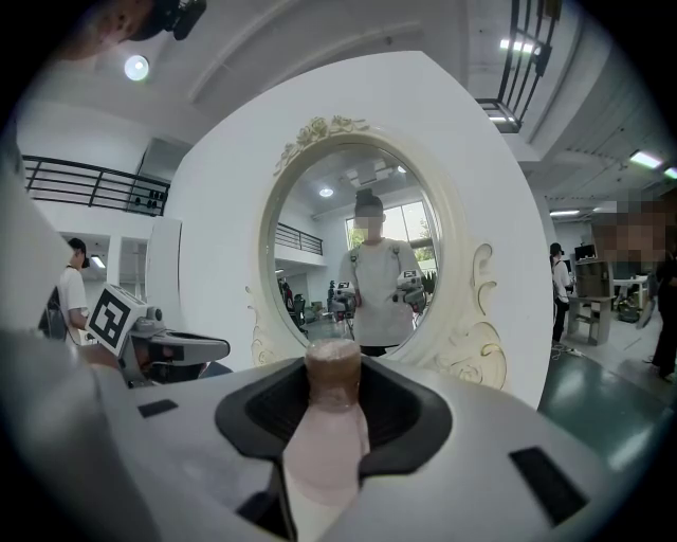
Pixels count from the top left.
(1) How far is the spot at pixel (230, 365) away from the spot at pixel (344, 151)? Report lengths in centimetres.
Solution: about 90.3cm
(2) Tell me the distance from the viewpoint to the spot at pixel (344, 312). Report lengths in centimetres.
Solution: about 37.3cm
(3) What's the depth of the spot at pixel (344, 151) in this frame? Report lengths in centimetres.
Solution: about 36.7cm
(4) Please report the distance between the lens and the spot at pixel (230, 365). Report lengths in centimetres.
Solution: about 56.8cm
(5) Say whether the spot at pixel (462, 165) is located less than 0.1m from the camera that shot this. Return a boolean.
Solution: false
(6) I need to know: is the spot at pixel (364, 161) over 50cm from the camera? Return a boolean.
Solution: false
